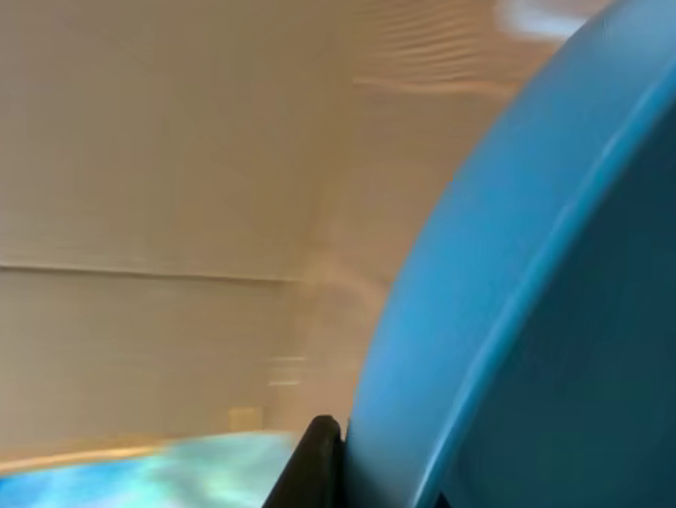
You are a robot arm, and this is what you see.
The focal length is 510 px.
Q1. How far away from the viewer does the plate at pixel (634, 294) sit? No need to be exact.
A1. 0.12 m

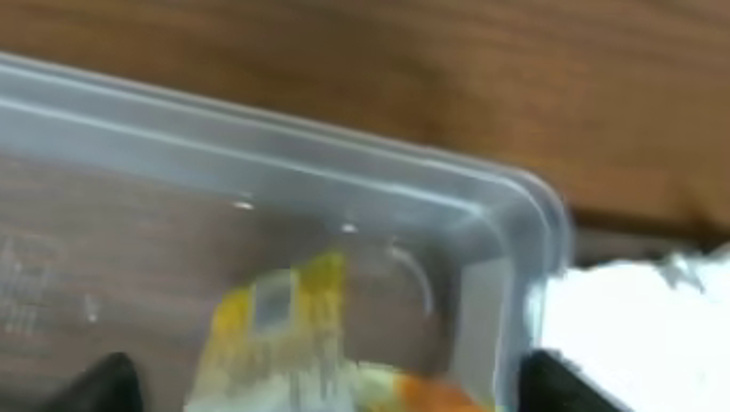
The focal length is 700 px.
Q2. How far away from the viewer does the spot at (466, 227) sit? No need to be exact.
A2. 0.27 m

